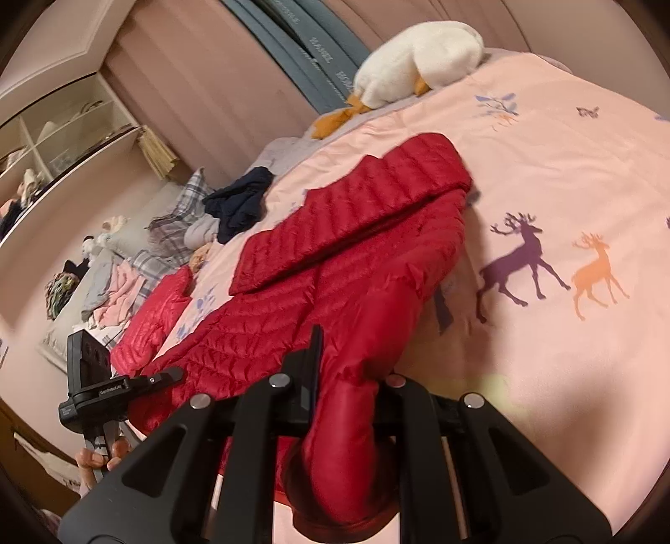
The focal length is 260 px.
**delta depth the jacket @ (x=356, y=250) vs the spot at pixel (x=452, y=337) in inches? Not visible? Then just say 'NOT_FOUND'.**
about 3.7 inches

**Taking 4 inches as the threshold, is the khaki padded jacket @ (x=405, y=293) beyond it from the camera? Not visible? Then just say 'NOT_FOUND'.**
NOT_FOUND

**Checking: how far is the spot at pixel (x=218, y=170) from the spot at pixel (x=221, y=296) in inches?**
about 55.2 inches

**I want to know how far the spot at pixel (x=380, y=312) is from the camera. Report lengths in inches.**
about 3.8 inches

